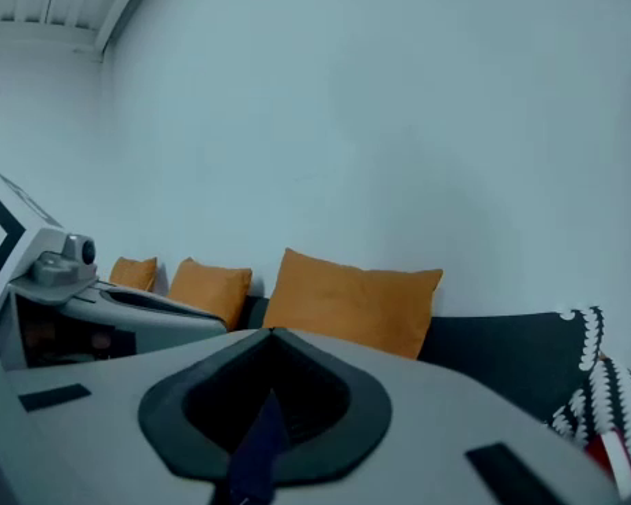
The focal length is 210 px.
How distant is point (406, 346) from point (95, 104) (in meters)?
2.44

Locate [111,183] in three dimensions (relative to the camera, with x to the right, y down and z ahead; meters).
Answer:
(-1.540, -0.500, 1.057)

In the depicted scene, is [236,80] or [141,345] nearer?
[141,345]

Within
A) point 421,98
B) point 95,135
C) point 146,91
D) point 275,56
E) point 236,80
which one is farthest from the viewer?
point 95,135

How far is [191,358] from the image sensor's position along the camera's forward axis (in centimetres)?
6.6

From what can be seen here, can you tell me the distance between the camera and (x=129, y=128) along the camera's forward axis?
0.82 meters

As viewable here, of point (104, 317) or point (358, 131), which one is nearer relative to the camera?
point (104, 317)

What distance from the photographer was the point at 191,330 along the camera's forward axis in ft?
0.35

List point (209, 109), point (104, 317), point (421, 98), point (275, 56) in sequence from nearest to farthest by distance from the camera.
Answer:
point (104, 317)
point (421, 98)
point (275, 56)
point (209, 109)

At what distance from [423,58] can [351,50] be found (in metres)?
0.17

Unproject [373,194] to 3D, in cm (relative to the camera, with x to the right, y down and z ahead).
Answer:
(14.1, -13.5, 48.5)

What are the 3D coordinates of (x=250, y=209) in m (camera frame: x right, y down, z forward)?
(-0.211, -0.140, 0.641)

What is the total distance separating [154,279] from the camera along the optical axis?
3.225ft

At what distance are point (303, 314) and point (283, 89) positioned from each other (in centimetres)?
59.7

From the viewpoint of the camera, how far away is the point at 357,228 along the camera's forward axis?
1.722 feet

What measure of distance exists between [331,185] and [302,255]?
0.671 feet

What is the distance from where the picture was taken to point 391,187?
0.46 meters

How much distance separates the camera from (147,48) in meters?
0.61

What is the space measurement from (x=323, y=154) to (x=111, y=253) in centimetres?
180.2

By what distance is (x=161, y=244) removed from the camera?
93.6cm

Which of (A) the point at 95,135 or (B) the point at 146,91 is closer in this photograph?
(B) the point at 146,91

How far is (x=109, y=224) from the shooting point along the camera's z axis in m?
1.15

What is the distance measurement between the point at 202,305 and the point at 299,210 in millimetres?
434
